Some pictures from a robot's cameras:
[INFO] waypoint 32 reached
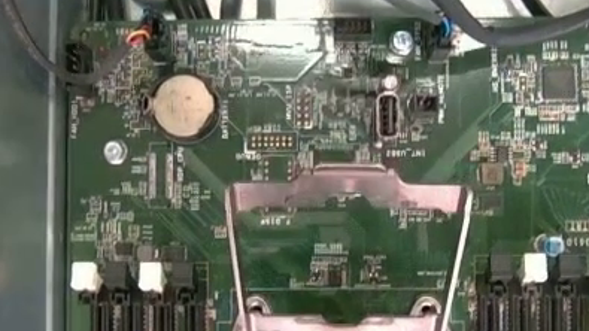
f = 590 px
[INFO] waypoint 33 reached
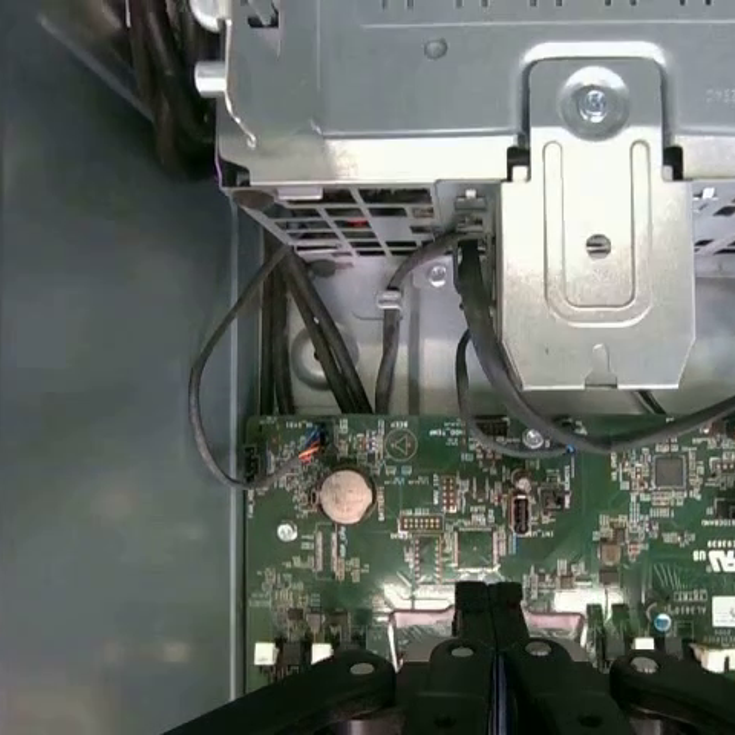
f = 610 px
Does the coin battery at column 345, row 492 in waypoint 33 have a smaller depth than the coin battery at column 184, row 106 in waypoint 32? No
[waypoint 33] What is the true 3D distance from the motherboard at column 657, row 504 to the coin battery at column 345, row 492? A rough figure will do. 12 centimetres
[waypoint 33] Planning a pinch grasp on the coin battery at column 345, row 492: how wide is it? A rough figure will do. 2 centimetres
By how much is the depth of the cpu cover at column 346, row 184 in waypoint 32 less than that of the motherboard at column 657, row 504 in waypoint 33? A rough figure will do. 4 centimetres
